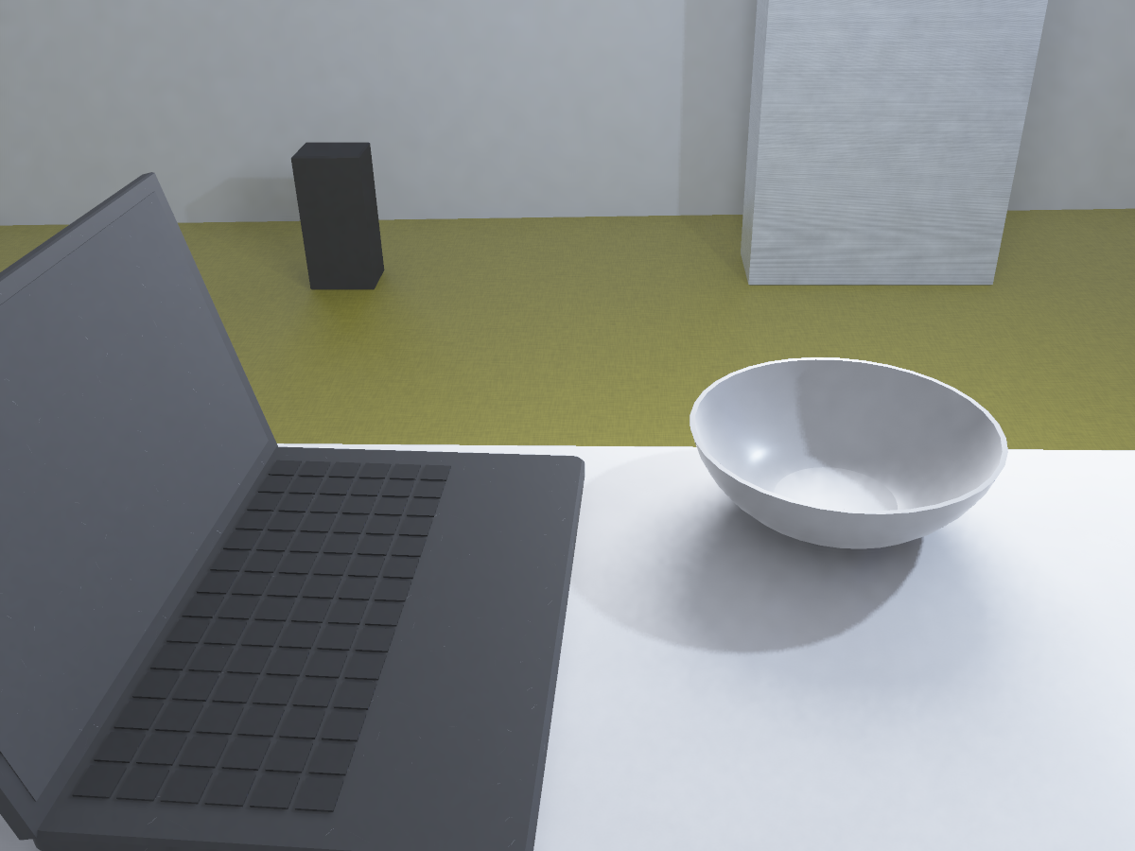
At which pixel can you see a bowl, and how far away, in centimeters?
[846,449], 67.5 centimeters

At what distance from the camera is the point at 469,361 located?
2285 mm

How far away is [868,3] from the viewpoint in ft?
7.473

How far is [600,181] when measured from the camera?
9.930 feet

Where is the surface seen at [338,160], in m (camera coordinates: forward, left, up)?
(2.473, 0.532, 0.616)

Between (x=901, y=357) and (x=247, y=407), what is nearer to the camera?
(x=247, y=407)

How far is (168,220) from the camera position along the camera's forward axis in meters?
0.607

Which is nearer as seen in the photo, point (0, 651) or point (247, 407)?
point (0, 651)

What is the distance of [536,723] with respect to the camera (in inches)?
18.64

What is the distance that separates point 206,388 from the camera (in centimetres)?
61.4

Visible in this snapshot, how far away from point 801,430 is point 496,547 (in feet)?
0.726

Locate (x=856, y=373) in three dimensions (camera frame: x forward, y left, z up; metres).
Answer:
(0.681, -0.185, 0.034)

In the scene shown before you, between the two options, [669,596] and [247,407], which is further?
[247,407]

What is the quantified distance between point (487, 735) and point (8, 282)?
0.952 feet

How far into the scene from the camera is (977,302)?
8.218 ft

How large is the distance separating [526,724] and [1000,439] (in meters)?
0.313

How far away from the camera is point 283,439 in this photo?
2.016m

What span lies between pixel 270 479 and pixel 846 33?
80.29 inches
